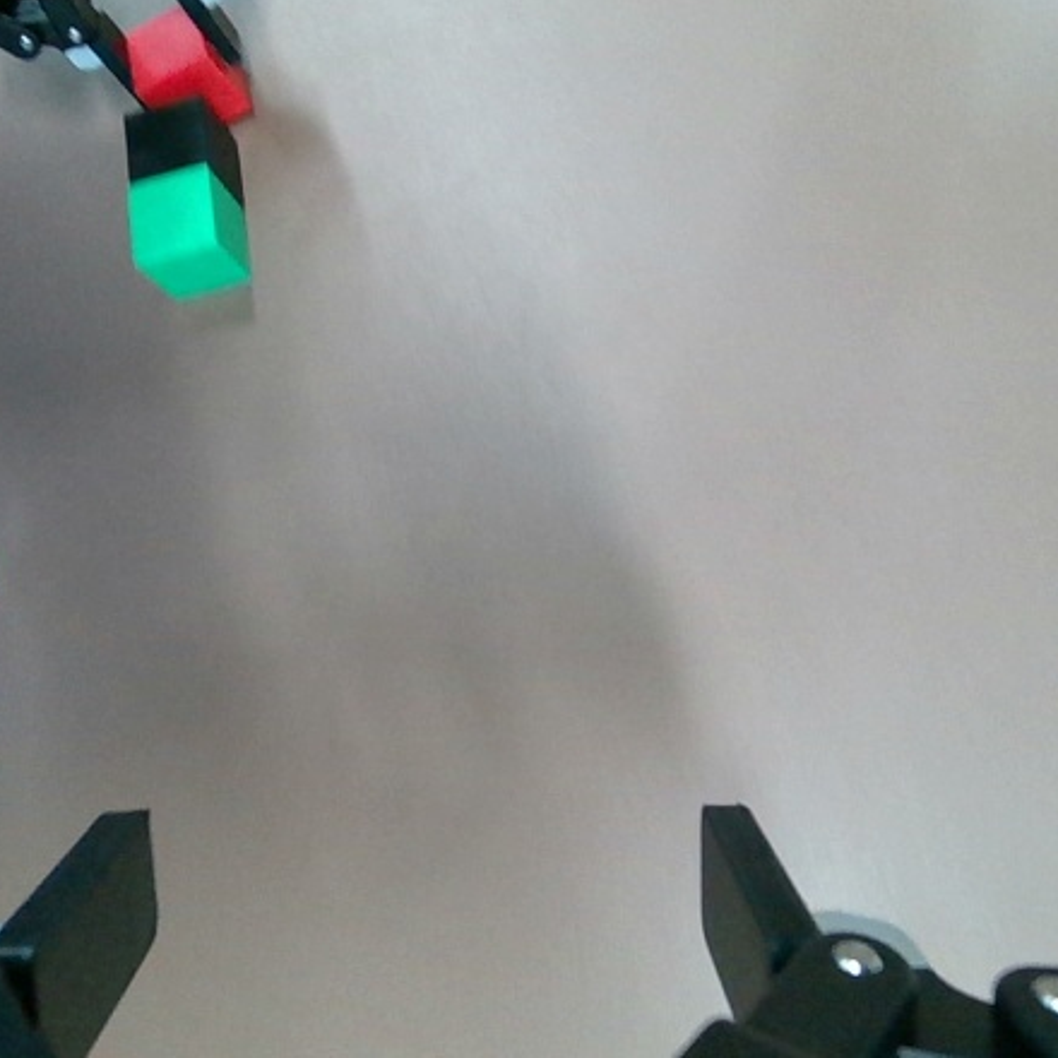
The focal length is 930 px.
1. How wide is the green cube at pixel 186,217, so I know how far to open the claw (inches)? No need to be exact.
2 in
